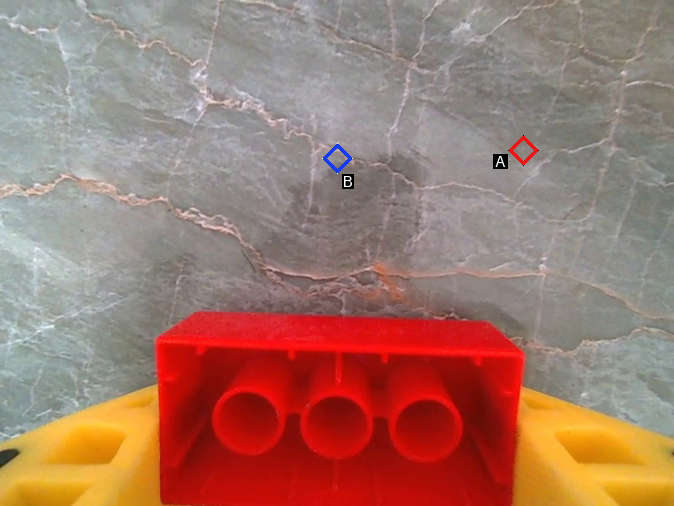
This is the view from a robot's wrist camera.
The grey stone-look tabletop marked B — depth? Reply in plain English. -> From the viewpoint of this photo, the grey stone-look tabletop marked B is 91 millimeters away.
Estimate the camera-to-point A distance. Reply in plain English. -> In camera coordinates, point A has a depth of 89 millimeters.
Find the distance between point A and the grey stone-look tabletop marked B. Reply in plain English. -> Measured in 3D, the distance from point A to the grey stone-look tabletop marked B is 41 millimeters.
